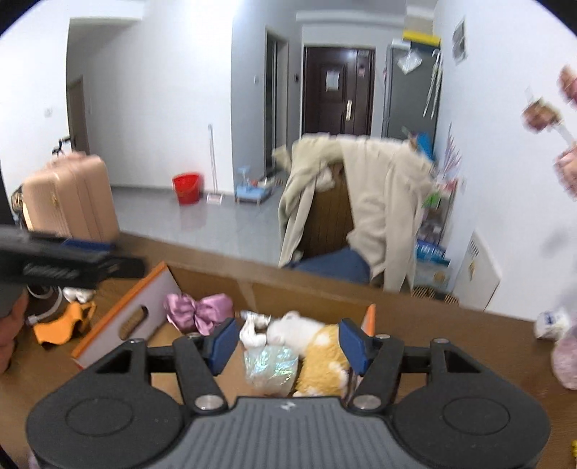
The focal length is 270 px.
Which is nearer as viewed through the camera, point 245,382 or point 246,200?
point 245,382

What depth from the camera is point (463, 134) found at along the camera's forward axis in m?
1.331

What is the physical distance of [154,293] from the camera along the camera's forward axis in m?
0.376

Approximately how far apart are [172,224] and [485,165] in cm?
250.1

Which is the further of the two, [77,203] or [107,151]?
[107,151]

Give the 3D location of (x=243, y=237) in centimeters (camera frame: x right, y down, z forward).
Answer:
(-38.8, -19.2, 219.4)

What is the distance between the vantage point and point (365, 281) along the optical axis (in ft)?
2.761

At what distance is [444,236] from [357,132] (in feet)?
9.953

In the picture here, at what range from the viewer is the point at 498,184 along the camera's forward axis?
84.1cm

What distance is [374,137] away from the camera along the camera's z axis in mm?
3918

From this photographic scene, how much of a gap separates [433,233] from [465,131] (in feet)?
2.485

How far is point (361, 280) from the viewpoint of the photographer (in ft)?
2.707

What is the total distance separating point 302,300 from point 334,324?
0.056 m

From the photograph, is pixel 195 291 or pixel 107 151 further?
pixel 107 151

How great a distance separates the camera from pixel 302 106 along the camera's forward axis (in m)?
3.995

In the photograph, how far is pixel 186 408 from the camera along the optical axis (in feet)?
0.172

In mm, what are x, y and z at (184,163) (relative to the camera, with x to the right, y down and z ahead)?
(-1210, -1112, 2760)

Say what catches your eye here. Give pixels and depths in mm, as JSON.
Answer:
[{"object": "iridescent bag", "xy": [271, 368], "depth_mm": 276}, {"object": "white cloth", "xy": [251, 330], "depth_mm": 355}, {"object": "pink suitcase", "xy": [69, 198], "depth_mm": 412}]
